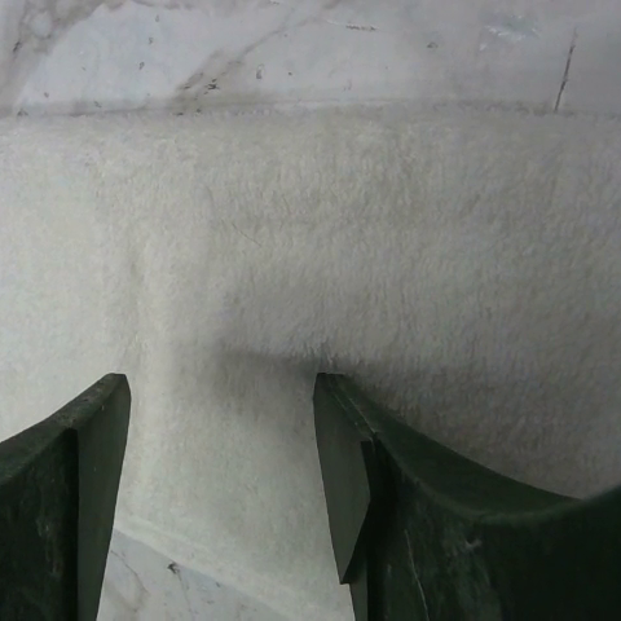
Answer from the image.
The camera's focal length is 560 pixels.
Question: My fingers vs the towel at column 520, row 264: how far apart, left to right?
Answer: 6.3 centimeters to the right.

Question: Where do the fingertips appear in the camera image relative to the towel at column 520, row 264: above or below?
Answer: Below.

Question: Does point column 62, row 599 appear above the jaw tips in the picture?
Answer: No.

